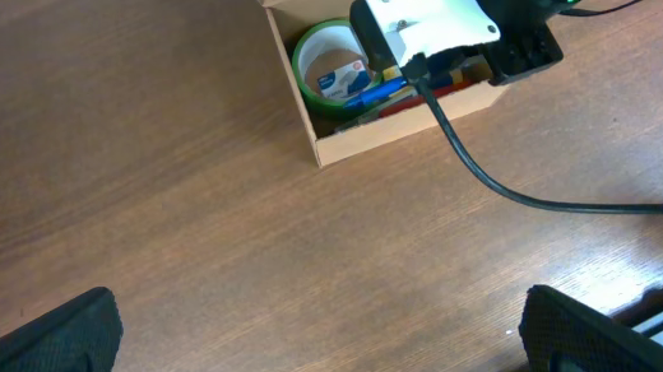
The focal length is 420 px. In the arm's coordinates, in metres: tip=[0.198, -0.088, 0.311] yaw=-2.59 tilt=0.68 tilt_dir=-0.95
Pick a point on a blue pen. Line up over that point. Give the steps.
Blue pen: at (380, 92)
Where the gripper would land: (343, 268)
Error right in the picture: about 0.035 m
Error up in the picture: about 0.158 m
Picture right, in the arm's axes = (cos(yaw), sin(yaw)) = (cos(-2.59), sin(-2.59)) = (-0.852, -0.524)
Picture up, in the arm's axes = (-sin(yaw), cos(yaw)) = (0.524, -0.852)
Move = error right * picture right + error up * picture up = 0.035 * (-0.852, -0.524) + 0.158 * (0.524, -0.852) = (0.053, -0.153) m
Target = tip + move = (0.198, -0.088) + (0.053, -0.153) = (0.251, -0.241) m
Distance to move = sqrt(0.053^2 + (-0.153)^2) = 0.162 m
Lined up before moving (within 0.02 m)? 0.162 >= 0.02, so no
